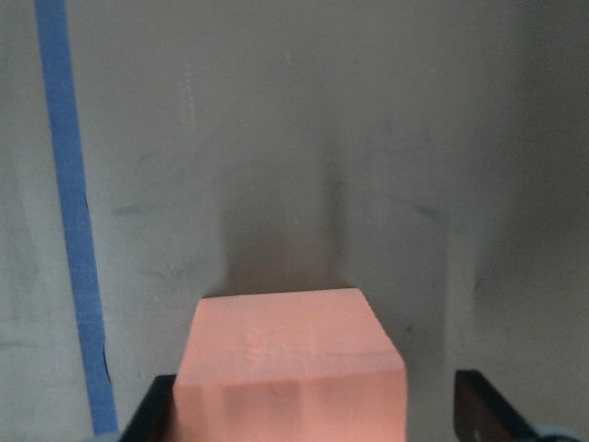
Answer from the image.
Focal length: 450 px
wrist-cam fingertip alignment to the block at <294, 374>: left: 0.008 m / up: 0.022 m
